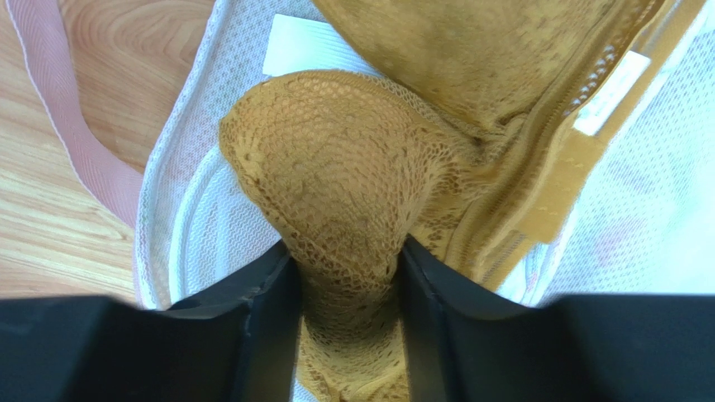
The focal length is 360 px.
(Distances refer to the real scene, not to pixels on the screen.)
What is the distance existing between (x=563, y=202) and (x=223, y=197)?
147 millimetres

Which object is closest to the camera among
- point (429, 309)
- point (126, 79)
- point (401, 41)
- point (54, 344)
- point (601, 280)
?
point (54, 344)

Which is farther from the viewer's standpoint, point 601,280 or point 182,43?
point 601,280

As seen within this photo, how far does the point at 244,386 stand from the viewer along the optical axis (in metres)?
0.070

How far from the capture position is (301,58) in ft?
0.452

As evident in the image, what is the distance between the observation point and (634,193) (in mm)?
167

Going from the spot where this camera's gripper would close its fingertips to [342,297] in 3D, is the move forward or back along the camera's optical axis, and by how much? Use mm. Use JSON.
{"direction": "back", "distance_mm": 26}

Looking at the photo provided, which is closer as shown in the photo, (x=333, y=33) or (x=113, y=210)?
(x=333, y=33)

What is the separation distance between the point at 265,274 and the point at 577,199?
0.463 ft

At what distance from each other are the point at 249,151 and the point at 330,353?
0.085 meters

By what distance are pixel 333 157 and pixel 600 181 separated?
12.8cm

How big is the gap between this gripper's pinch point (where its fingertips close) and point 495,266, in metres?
0.067

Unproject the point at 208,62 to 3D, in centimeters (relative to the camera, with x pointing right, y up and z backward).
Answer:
(-5.6, 5.3, -13.9)

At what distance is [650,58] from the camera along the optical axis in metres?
0.140

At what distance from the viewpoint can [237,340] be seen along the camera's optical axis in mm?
65

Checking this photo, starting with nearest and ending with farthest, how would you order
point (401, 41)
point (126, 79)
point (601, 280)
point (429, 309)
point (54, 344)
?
point (54, 344) < point (429, 309) < point (401, 41) < point (126, 79) < point (601, 280)

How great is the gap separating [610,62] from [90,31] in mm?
207

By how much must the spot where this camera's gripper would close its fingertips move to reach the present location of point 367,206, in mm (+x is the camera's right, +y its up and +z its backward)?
(5, 15, 33)

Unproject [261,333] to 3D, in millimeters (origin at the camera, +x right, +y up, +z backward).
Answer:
(-21, -30, -81)

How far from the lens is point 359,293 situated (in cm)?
12.2

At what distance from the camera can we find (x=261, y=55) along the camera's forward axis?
14.0cm

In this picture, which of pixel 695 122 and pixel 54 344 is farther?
pixel 695 122

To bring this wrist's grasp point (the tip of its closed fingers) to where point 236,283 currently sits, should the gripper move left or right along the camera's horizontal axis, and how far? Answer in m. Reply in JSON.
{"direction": "left", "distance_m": 0.029}

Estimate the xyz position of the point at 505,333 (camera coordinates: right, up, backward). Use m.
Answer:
(0.019, -0.017, -0.045)

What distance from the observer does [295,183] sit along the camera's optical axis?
0.376 feet

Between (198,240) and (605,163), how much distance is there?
186 mm

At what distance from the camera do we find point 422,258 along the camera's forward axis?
0.367 ft
